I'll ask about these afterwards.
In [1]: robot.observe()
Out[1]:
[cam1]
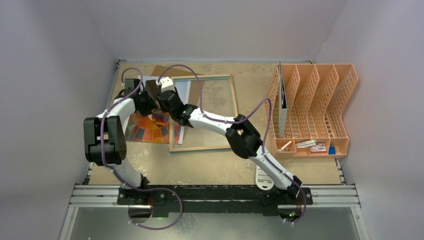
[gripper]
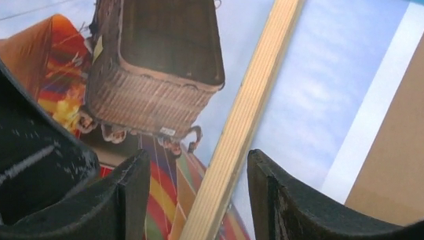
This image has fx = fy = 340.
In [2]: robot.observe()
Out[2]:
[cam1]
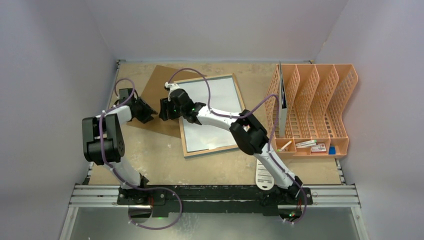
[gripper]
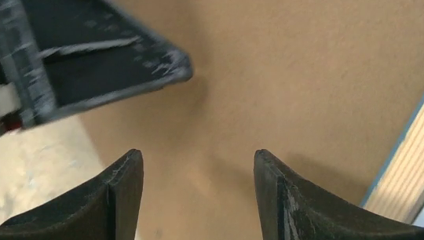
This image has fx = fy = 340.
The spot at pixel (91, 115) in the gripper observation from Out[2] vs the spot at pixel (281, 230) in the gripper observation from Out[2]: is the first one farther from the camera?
Yes

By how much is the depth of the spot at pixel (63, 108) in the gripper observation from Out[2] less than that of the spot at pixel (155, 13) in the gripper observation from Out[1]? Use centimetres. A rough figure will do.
12 cm

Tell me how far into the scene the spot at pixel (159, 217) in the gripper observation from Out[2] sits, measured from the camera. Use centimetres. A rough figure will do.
~21 cm

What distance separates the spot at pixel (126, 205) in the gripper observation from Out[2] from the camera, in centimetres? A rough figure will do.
~11 cm

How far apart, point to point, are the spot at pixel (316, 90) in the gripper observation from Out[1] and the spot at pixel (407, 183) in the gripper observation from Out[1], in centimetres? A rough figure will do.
~8 cm

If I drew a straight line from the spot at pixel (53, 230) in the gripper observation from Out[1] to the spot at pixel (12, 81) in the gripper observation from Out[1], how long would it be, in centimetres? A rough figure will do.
~8 cm

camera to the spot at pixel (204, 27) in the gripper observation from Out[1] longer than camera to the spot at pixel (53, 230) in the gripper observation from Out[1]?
Yes

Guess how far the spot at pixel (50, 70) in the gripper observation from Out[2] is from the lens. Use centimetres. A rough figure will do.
~13 cm

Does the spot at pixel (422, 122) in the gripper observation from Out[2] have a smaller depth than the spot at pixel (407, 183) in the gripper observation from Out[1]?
Yes

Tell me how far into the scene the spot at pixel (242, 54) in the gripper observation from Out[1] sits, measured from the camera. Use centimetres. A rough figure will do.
~24 cm

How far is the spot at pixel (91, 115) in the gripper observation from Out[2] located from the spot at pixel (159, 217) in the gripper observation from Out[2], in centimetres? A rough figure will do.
~8 cm

